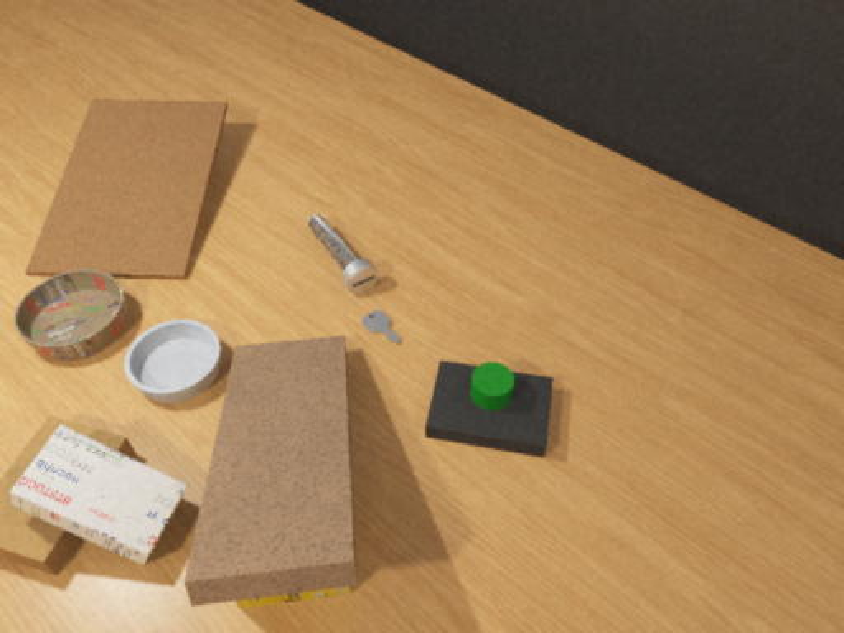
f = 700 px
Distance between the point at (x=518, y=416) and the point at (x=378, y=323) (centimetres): 14.3
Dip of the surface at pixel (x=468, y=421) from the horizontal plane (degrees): 0
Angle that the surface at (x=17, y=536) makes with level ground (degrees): 0
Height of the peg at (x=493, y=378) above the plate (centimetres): 1.8
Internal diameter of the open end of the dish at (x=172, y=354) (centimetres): 6.3
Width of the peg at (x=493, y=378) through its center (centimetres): 3.0
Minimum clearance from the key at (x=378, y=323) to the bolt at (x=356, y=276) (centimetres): 2.4
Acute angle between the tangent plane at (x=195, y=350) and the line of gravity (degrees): 89
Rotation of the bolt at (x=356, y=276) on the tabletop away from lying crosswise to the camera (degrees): 57
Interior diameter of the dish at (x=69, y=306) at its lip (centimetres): 7.8
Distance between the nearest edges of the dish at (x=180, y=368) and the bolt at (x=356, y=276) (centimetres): 11.2
